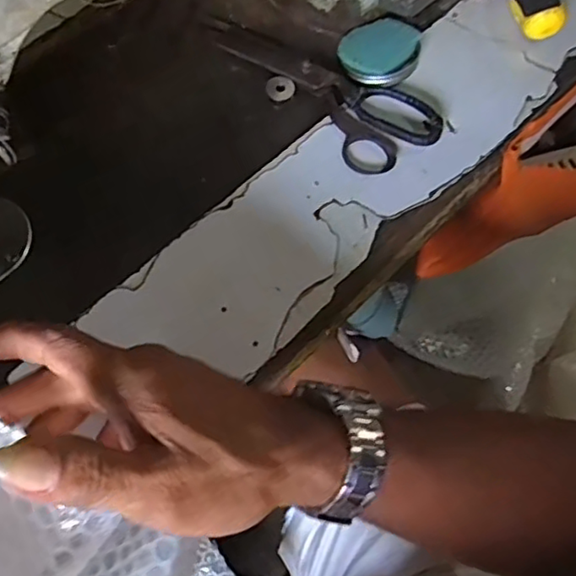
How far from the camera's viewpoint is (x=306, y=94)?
0.435 meters

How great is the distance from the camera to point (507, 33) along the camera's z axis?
459 millimetres

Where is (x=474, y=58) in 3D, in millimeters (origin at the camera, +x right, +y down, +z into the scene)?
(132, -164, 449)

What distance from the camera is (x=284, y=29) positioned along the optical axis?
1.503 ft

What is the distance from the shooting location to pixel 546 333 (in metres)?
0.819

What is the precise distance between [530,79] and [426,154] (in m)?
0.104

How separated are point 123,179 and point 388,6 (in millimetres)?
212

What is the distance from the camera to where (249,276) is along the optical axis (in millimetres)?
380

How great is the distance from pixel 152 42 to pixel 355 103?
158mm

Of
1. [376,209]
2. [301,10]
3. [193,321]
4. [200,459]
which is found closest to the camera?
[200,459]

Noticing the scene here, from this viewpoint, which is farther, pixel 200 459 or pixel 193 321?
pixel 193 321

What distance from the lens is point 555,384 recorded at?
809 millimetres

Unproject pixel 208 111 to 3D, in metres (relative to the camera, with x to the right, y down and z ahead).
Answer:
(-0.057, -0.126, 0.431)

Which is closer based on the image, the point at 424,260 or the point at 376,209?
the point at 376,209

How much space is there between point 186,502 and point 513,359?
63.0 cm

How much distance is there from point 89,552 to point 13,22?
0.772 feet

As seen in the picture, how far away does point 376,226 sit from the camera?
0.399 m

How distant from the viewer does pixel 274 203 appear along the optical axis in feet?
1.302

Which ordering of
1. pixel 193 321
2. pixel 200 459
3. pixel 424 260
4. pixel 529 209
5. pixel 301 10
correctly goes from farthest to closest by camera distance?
pixel 424 260, pixel 529 209, pixel 301 10, pixel 193 321, pixel 200 459

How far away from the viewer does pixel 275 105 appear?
0.436 metres

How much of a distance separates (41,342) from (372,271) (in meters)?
0.214

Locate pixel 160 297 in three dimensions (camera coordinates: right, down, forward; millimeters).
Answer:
(-78, 6, 369)

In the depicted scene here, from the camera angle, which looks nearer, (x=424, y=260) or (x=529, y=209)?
(x=529, y=209)
